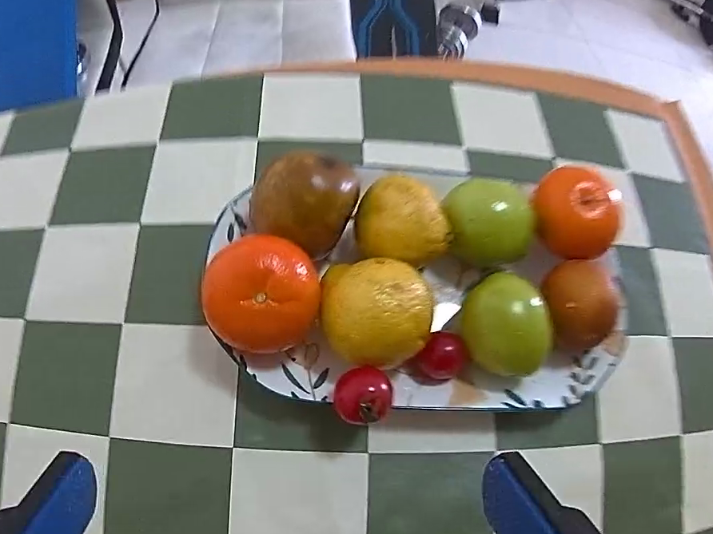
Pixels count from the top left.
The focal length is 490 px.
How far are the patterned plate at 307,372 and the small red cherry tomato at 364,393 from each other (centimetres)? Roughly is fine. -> Around 5 centimeters, point to point.
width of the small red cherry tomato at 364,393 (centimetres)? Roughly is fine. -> Maybe 3 centimeters.
